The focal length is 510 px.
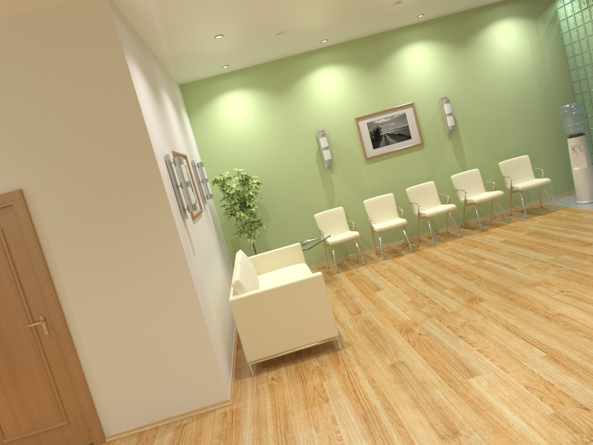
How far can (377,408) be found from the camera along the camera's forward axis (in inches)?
139

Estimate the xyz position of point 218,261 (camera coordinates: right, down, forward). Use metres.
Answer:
(-0.97, 0.48, 6.33)

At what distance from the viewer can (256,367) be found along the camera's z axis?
4.86 meters

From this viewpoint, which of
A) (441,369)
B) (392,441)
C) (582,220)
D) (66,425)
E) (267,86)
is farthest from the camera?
(267,86)

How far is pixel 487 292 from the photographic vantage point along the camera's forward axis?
5.18 meters

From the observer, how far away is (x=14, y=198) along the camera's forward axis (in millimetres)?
3892

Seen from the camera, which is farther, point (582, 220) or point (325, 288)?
point (582, 220)

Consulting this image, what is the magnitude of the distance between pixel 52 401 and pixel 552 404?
3.64 m

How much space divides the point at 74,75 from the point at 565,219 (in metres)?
6.43

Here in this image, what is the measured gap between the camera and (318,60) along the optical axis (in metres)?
8.06

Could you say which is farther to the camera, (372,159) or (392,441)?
(372,159)

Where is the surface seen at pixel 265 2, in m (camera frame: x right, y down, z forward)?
(-0.31, -2.17, 5.06)

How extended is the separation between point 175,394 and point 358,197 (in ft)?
16.2

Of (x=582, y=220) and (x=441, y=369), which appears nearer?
(x=441, y=369)

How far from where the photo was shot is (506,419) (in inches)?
119

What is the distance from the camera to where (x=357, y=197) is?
27.3 ft

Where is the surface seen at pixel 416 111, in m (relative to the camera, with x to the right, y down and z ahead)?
(1.94, -1.79, 8.27)

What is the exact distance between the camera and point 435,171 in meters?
8.40

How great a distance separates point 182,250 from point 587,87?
720cm

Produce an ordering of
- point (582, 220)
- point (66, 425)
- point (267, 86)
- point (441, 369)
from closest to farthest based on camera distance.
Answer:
point (441, 369), point (66, 425), point (582, 220), point (267, 86)

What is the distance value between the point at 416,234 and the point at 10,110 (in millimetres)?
6285

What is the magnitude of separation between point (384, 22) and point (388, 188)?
2518 millimetres

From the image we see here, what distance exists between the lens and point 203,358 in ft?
13.7
